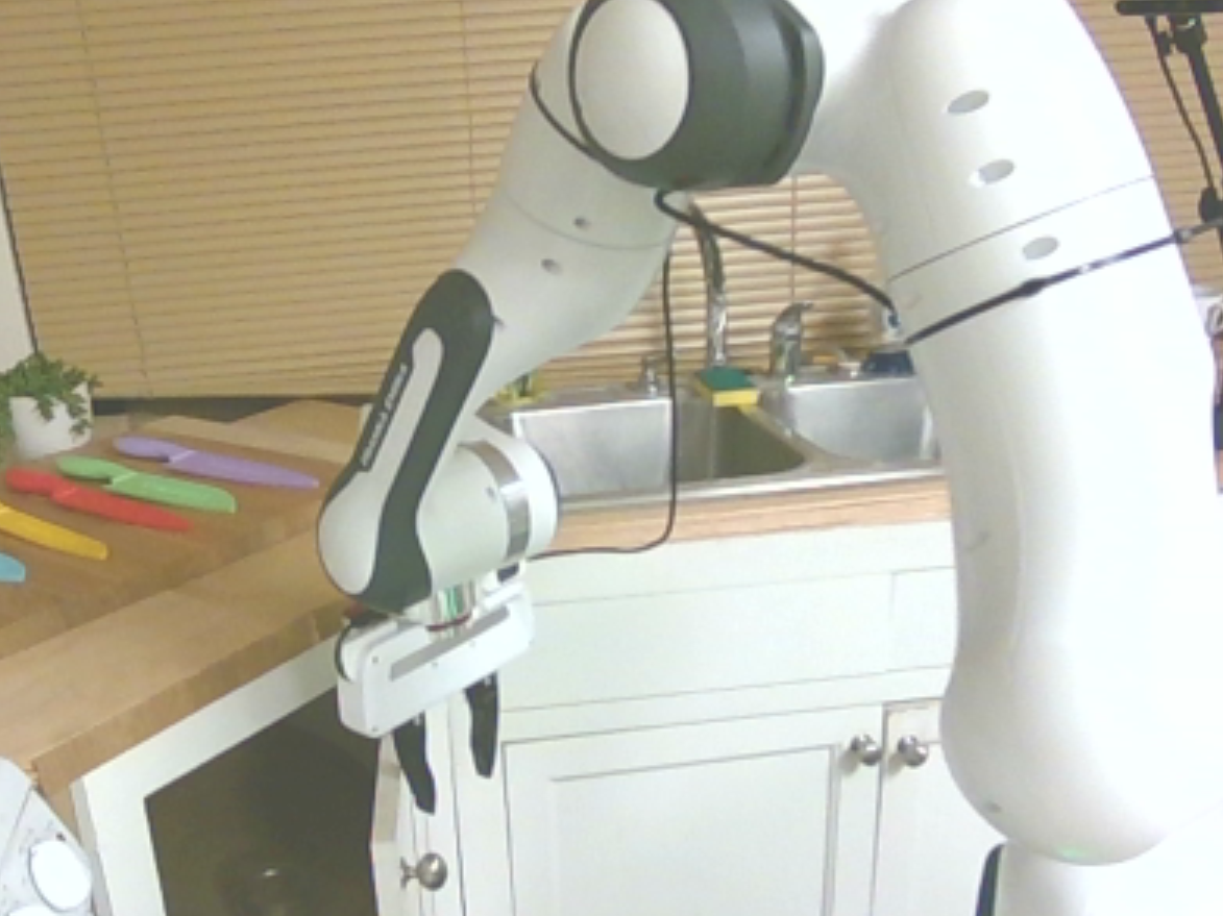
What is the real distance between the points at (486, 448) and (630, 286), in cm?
19.8
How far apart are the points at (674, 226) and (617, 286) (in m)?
0.045
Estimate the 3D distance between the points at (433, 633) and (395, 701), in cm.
6.2
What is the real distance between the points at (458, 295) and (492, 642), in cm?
39.3
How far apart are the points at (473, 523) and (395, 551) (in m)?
0.066
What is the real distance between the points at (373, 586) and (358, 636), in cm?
13.5
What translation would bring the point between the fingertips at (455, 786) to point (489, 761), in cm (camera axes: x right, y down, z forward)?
3.0, -2.0, 1.1
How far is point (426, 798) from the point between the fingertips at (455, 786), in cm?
4.6
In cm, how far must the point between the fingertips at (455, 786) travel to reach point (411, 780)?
5.3
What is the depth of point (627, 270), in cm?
70.4
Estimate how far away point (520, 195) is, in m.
0.693
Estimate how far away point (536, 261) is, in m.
0.701
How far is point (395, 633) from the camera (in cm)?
96.1
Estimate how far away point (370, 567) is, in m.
0.819
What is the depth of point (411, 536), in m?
0.808
